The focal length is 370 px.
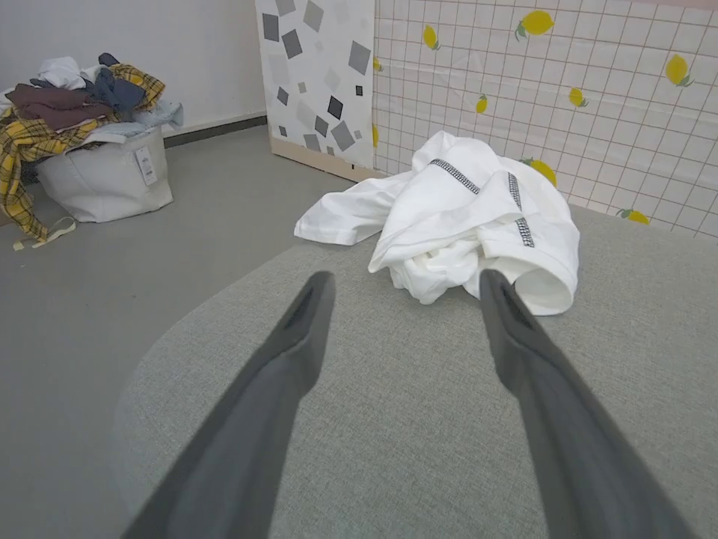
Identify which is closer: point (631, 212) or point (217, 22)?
point (631, 212)

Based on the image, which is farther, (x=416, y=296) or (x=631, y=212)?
(x=631, y=212)

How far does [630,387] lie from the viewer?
23.2 centimetres

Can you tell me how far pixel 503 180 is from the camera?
31.7cm

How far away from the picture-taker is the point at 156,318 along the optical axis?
878mm

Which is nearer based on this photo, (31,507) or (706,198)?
(31,507)

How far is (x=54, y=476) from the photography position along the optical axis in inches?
23.65

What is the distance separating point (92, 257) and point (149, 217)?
0.767 feet

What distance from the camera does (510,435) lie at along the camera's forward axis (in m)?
0.217

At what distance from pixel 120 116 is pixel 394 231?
1144 mm

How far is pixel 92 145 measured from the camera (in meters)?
1.057

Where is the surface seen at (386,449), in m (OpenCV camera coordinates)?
(0.016, 0.107, 0.218)

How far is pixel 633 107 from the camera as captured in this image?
739mm

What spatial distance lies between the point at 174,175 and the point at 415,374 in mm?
1578

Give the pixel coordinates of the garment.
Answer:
(468,218)

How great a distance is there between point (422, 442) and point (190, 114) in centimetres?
189.4

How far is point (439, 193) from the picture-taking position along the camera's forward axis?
13.91 inches

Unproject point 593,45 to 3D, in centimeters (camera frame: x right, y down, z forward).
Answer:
(51.9, -49.9, 73.3)
